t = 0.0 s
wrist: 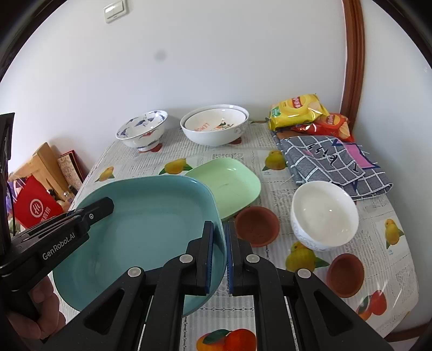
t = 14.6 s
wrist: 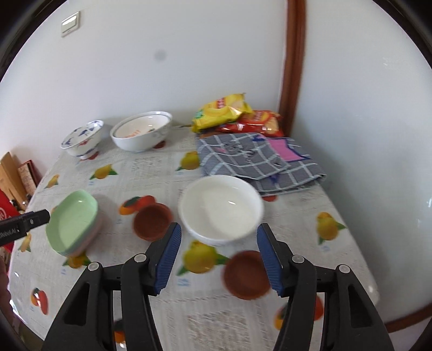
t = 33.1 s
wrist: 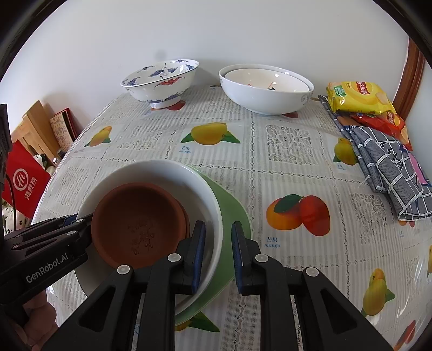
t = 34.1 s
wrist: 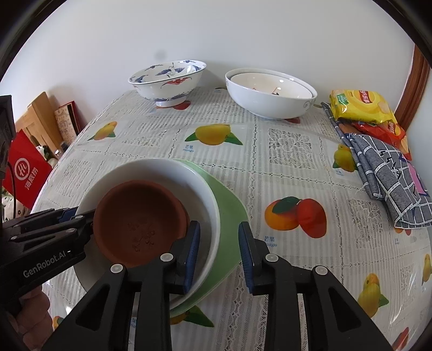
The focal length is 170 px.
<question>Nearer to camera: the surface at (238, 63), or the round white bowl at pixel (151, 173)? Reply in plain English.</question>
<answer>Between the round white bowl at pixel (151, 173) and the surface at (238, 63), the nearer to the camera turns out to be the round white bowl at pixel (151, 173).</answer>
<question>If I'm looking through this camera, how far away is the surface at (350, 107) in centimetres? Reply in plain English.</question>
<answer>From the lens, the surface at (350, 107) is about 26.2 centimetres away.</answer>
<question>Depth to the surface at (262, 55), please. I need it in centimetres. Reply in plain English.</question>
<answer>The surface at (262, 55) lies at roughly 32.3 centimetres from the camera.</answer>
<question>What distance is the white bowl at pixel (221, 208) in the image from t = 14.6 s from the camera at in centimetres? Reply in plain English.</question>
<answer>Seen from the camera, the white bowl at pixel (221, 208) in the image from t = 14.6 s lies at a depth of 27.7 centimetres.</answer>
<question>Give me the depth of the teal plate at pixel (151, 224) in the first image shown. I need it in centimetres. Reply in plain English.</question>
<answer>From where the picture was taken, the teal plate at pixel (151, 224) in the first image shown is about 14.7 centimetres away.</answer>
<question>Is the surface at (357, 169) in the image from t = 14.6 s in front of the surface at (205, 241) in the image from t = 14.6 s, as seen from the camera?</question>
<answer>no</answer>
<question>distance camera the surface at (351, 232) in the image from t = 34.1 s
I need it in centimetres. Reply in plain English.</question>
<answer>As far as I can tell, the surface at (351, 232) in the image from t = 34.1 s is 16.1 centimetres from the camera.</answer>
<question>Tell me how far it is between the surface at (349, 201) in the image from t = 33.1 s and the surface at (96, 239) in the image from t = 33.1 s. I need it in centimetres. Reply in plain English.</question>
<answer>Measured point to point, the surface at (349, 201) in the image from t = 33.1 s and the surface at (96, 239) in the image from t = 33.1 s are 28.7 centimetres apart.</answer>
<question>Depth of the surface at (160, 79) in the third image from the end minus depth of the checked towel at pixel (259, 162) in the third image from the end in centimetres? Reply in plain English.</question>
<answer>The depth of the surface at (160, 79) in the third image from the end exceeds that of the checked towel at pixel (259, 162) in the third image from the end by 8.9 centimetres.</answer>
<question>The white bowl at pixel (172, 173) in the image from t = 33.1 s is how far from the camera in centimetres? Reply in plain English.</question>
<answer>The estimated depth of the white bowl at pixel (172, 173) in the image from t = 33.1 s from the camera is 13.6 centimetres.</answer>
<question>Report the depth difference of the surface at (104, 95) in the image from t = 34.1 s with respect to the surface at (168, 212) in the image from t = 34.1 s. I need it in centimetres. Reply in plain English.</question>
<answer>Behind the surface at (168, 212) in the image from t = 34.1 s, at a greater camera distance, sits the surface at (104, 95) in the image from t = 34.1 s, by 31.8 centimetres.</answer>
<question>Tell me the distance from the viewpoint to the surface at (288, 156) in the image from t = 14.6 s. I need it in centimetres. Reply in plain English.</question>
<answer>The estimated depth of the surface at (288, 156) in the image from t = 14.6 s from the camera is 37.0 centimetres.</answer>
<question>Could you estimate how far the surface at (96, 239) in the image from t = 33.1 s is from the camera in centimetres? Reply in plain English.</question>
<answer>The estimated depth of the surface at (96, 239) in the image from t = 33.1 s from the camera is 9.5 centimetres.</answer>
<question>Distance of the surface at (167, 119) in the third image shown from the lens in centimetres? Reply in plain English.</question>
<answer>Relative to the camera, the surface at (167, 119) in the third image shown sits at a depth of 29.5 centimetres.</answer>
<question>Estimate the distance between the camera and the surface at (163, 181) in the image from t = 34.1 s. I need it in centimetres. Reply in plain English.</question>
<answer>The surface at (163, 181) in the image from t = 34.1 s is at a depth of 13.6 centimetres.</answer>
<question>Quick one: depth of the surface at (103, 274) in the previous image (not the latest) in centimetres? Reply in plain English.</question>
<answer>The surface at (103, 274) in the previous image (not the latest) is at a depth of 10.3 centimetres.</answer>
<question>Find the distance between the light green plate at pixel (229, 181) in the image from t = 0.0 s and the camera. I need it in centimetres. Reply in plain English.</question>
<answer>The z-distance from the camera to the light green plate at pixel (229, 181) in the image from t = 0.0 s is 35.7 centimetres.</answer>
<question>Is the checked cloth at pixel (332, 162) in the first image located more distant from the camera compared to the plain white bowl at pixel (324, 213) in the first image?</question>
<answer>yes</answer>
